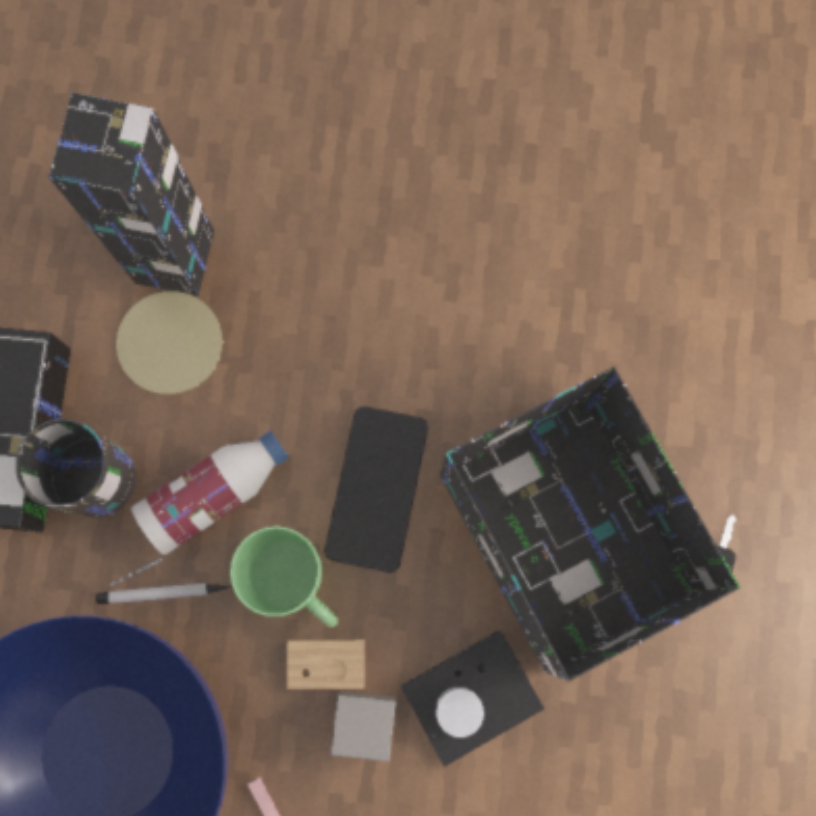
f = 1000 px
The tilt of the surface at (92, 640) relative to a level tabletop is 50 deg.
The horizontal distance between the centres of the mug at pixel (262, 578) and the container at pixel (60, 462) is 19.3 centimeters.
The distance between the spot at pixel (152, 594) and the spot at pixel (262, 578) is 9.8 centimeters.
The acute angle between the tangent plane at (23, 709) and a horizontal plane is 37 deg.
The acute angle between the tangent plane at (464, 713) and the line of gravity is 90 deg.
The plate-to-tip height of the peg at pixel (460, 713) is 2.9 centimeters.
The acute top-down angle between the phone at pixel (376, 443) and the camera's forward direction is 10 deg.
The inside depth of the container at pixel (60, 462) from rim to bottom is 9.3 centimeters.
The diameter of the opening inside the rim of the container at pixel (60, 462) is 7.0 centimeters.
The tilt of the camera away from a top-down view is 12 deg.
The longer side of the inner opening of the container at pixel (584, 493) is 19.6 centimeters.
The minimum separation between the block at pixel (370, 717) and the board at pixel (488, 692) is 0.8 centimeters.
